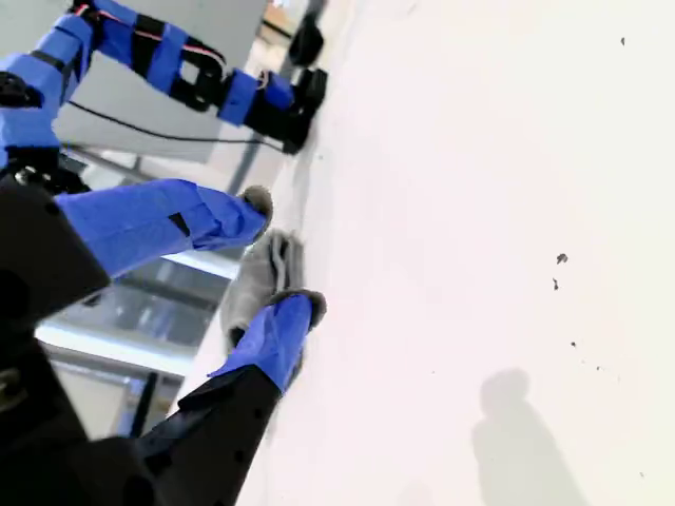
Query: Find the distance between the spot at (x=652, y=255) and the camera. I need it in m. Digits only.
Result: 0.117
Query: For the spot at (x=648, y=468) and the spot at (x=422, y=472), whose distance to the camera is larger?
Result: spot at (x=422, y=472)
Query: Which sits closer to the camera, the spot at (x=562, y=21) or the spot at (x=640, y=254), in this frame?
Result: spot at (x=640, y=254)
Query: distance camera the spot at (x=438, y=406)
I need it in m. Digits only.
Result: 0.173
Query: Along the viewing direction, how far away is the spot at (x=449, y=322) (m)? Digits only.
Result: 0.184
